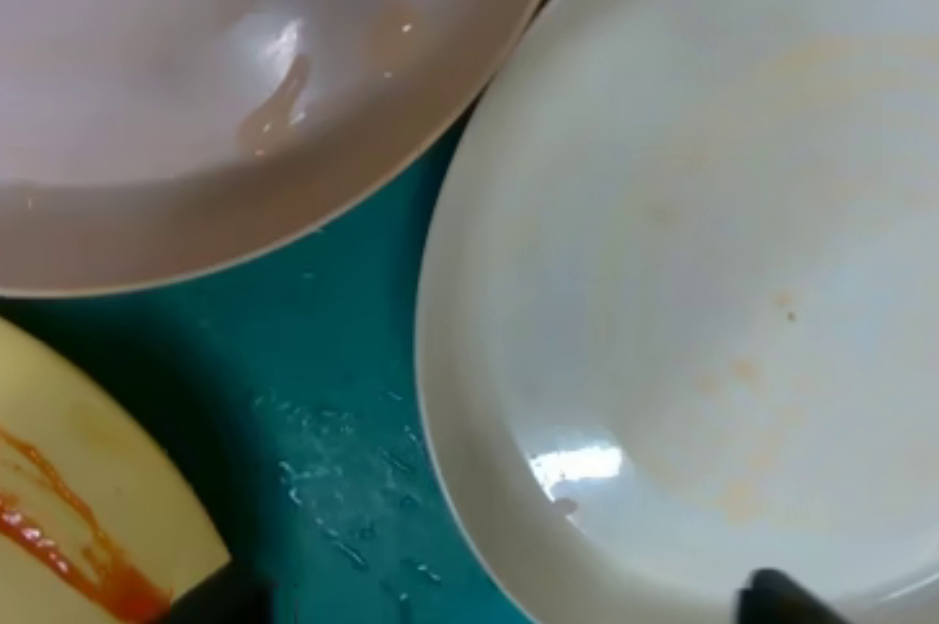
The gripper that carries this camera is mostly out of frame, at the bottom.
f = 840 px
Depth-wise, along the approach, the tray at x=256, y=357 lies in front of the fingers by 8.1 centimetres.
Depth-wise, along the approach, the smeared white plate at x=762, y=372 lies in front of the fingers by 9.0 centimetres.
Measured sideways from the fingers, the position of the tray is 5.0 centimetres left.
